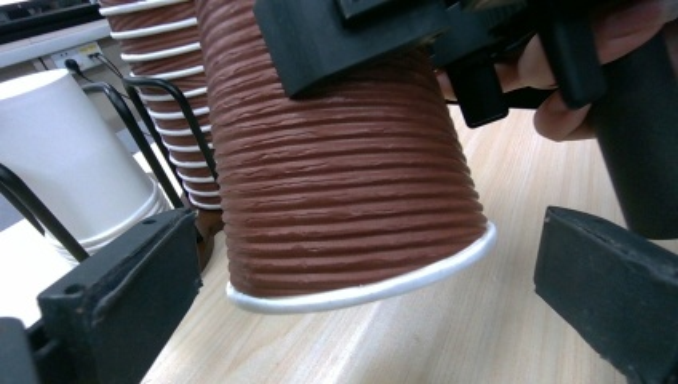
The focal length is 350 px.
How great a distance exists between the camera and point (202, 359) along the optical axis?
0.657 feet

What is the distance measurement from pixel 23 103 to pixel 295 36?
189 millimetres

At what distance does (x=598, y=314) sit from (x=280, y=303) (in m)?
0.070

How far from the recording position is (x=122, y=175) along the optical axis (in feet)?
0.720

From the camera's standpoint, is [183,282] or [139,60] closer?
[183,282]

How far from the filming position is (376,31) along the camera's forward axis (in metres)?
0.065

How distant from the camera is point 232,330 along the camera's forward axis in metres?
0.213

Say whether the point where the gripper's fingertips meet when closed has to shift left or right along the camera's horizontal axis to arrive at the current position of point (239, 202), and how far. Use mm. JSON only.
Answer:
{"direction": "left", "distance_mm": 34}

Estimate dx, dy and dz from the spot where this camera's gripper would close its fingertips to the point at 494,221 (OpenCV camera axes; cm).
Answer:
(10.4, 1.5, 13.9)

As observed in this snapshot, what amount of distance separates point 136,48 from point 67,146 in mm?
78

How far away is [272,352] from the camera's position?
7.74 inches

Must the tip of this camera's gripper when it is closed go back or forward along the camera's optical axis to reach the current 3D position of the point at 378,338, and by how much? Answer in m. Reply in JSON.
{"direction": "forward", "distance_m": 0.081}

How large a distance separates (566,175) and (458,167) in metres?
0.249

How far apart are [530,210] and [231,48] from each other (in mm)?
246

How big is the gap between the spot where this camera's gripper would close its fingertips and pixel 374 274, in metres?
0.042

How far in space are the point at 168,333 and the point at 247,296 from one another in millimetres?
23

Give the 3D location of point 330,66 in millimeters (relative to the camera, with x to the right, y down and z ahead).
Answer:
(-1, -24, 66)

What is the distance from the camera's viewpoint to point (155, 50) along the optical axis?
8.74 inches

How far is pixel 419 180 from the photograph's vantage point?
7.7 cm

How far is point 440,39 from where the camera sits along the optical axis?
0.129 meters

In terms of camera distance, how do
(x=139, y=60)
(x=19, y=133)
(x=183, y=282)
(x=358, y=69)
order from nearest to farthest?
1. (x=358, y=69)
2. (x=183, y=282)
3. (x=19, y=133)
4. (x=139, y=60)

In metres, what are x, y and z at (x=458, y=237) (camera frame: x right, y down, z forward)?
(0.027, 0.010, 0.078)

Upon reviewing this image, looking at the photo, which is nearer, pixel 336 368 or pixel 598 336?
pixel 598 336

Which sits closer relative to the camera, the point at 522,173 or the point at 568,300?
the point at 568,300

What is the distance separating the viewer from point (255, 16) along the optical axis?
3.02 inches

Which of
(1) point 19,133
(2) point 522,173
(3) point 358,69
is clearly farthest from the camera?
(2) point 522,173

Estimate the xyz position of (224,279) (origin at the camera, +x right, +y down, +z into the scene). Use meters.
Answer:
(-0.081, 0.063, 0.249)
